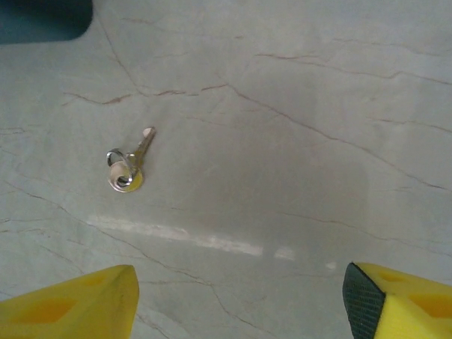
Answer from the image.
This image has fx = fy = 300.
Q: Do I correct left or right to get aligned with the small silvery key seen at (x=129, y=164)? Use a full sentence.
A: The lateral correction needed for the small silvery key seen at (x=129, y=164) is to the left.
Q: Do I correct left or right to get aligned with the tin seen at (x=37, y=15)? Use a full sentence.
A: The lateral correction needed for the tin seen at (x=37, y=15) is to the left.
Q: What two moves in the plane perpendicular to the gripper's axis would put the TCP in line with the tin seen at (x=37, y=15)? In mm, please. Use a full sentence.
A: In the gripper's frame, pointing the fingers straight at the tin seen at (x=37, y=15) calls for a shift of 65mm left and 75mm up.
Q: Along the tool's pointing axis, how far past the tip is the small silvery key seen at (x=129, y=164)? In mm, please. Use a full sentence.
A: The forward offset of the small silvery key seen at (x=129, y=164) from the gripper's fingertips along the gripper's axis is 44mm.
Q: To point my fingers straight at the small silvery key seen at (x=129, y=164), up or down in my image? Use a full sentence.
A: To line up on the small silvery key seen at (x=129, y=164), the camera view shows the gripper should go up.
